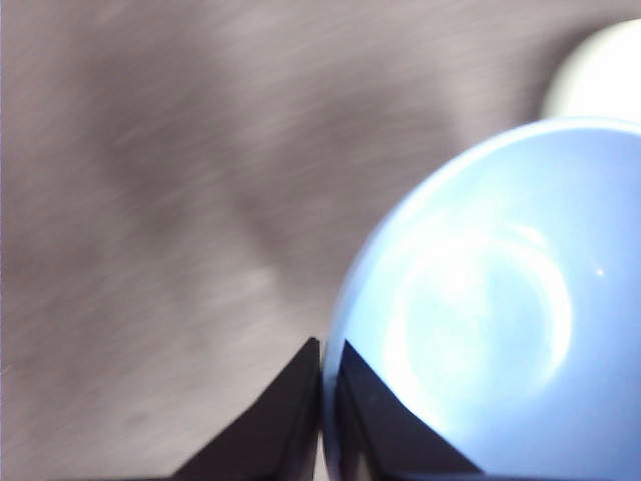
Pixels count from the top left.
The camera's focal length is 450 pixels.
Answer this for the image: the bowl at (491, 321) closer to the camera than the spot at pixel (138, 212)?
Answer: yes
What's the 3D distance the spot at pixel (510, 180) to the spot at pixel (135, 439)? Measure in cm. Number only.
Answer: 20.3
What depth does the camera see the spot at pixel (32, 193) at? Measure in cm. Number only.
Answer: 22.0
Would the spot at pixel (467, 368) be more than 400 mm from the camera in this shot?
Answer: no
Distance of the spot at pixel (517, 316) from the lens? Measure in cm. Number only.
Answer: 15.4
